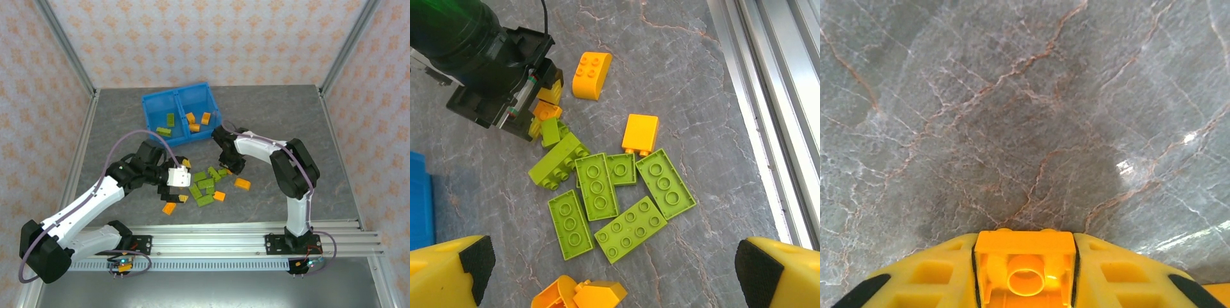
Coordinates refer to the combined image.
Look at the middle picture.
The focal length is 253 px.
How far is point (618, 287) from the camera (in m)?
0.225
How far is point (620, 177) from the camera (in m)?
0.261
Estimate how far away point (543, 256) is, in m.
0.267
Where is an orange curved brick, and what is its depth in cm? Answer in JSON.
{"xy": [591, 66], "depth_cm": 30.4}
